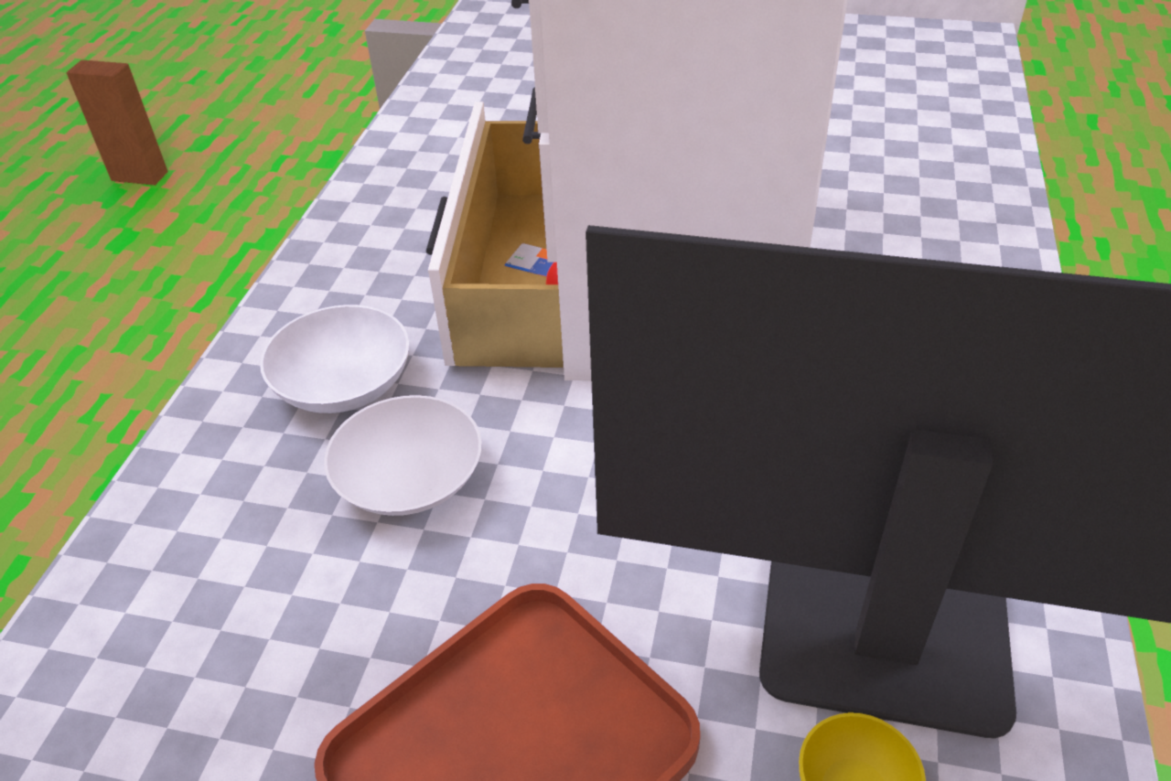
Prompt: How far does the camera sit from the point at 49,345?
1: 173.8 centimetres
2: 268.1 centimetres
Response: 2

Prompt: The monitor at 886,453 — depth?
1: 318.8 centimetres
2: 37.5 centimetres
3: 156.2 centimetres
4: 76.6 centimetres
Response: 4

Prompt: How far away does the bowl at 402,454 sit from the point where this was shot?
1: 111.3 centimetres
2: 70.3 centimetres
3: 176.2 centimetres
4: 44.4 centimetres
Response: 1

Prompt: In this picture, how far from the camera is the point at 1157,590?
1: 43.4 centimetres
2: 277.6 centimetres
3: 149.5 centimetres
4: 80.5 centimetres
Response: 4

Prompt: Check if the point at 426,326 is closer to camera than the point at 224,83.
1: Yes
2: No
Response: 1

